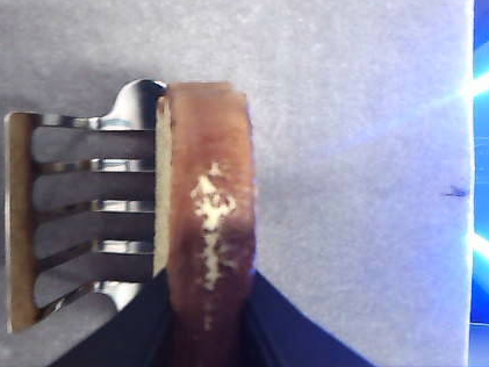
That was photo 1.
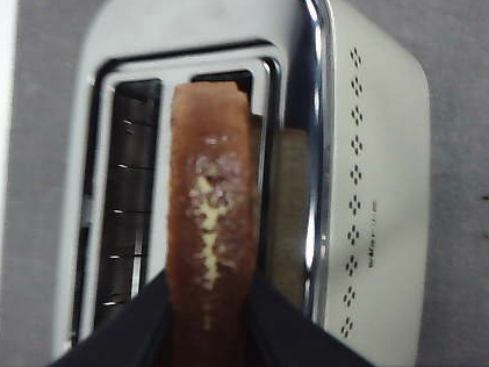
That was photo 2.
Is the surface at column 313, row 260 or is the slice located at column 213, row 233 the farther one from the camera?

surface at column 313, row 260

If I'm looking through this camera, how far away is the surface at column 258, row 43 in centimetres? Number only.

24

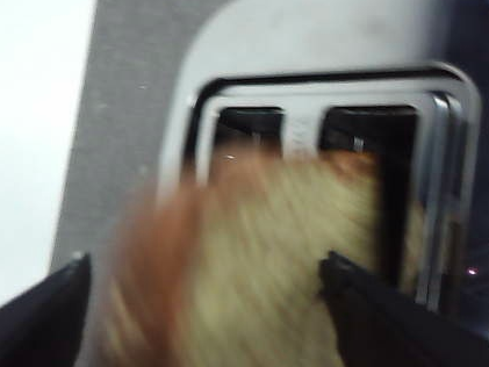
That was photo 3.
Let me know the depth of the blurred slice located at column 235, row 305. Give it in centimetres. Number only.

16

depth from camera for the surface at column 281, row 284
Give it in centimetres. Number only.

16

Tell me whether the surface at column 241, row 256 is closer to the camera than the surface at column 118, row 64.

yes

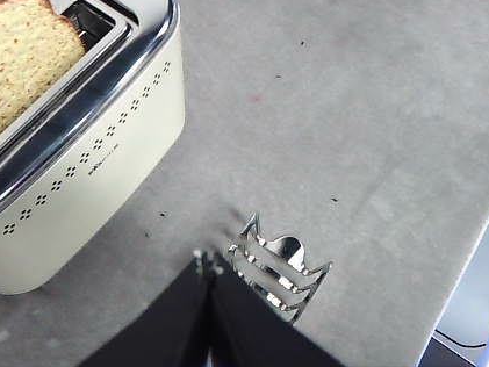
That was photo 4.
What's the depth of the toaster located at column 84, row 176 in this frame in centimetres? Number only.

37

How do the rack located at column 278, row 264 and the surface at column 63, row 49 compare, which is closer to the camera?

surface at column 63, row 49

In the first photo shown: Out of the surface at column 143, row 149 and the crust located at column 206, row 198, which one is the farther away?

surface at column 143, row 149

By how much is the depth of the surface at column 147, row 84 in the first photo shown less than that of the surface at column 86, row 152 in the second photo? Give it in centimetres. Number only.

6

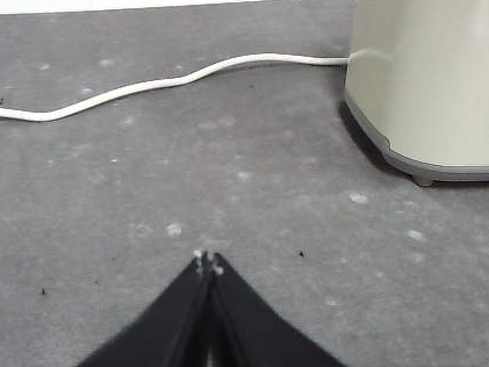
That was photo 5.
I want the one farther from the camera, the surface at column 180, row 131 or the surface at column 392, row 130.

surface at column 180, row 131

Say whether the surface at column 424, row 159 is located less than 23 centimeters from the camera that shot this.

no

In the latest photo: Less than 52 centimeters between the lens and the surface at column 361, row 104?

yes

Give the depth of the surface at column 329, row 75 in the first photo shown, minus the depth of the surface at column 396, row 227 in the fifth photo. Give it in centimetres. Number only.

-10

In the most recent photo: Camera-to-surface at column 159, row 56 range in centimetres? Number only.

57

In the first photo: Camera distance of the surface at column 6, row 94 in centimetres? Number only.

24

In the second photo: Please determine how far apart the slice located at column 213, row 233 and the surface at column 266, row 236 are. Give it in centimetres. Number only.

13

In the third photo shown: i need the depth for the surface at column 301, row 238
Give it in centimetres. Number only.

17

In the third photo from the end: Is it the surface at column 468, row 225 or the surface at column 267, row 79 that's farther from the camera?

surface at column 267, row 79

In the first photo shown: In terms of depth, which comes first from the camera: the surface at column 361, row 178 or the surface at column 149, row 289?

surface at column 149, row 289

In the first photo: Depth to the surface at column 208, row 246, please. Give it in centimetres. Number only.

9

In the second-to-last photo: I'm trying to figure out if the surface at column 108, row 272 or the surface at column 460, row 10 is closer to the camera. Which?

surface at column 108, row 272

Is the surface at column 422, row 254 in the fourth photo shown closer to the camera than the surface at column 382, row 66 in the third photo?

no

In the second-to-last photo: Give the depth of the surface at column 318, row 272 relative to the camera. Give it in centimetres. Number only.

49

